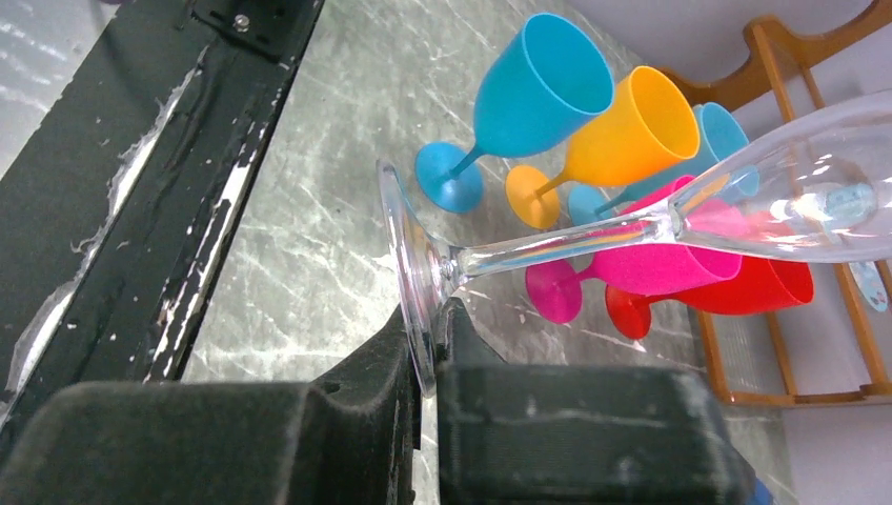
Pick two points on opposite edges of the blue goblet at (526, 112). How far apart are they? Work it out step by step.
True size ≈ 18.3 cm
Edges: (447, 209), (588, 38)
Apparent size = √((588 - 447)² + (209 - 38)²) = 222 px
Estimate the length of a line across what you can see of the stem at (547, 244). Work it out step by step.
True size ≈ 6.7 cm
Edges: (457, 261), (672, 221)
Apparent size = √((672 - 457)² + (261 - 221)²) = 219 px
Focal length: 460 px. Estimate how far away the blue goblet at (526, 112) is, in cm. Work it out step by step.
Depth = focal length · true size / apparent size = 460 · 18.3 / 222 = 37.9 cm
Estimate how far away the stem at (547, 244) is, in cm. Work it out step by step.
Depth = focal length · true size / apparent size = 460 · 6.7 / 219 = 14.1 cm
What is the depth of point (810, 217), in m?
0.131
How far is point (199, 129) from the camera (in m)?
0.327
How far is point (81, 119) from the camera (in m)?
0.286
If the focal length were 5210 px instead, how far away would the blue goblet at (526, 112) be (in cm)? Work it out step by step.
Depth = focal length · true size / apparent size = 5210 · 18.3 / 222 = 429.5 cm
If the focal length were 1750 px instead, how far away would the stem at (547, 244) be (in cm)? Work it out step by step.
Depth = focal length · true size / apparent size = 1750 · 6.7 / 219 = 53.5 cm
